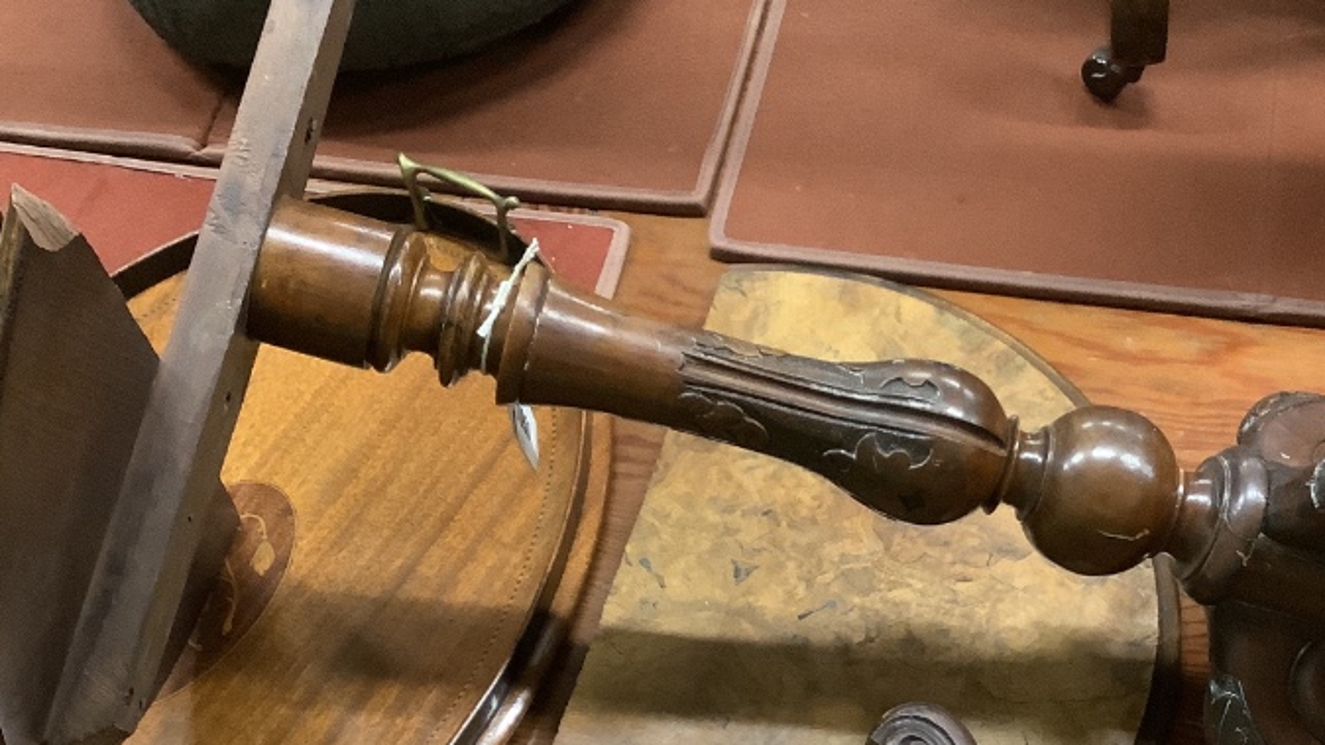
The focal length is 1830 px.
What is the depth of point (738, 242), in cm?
124.0
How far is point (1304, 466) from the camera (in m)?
0.883
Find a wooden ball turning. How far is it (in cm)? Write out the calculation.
Pixel: (1097, 490)
Edges: (1007, 490), (1180, 488)
Size in the image = sqrt((1180 - 1007)^2 + (490 - 488)^2) = 173 px
Actual size ≈ 8.3 cm
Depth = focal length * actual size / size in the image = 1830 * 8.3 / 173 = 87.8 cm
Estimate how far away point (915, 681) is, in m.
1.021
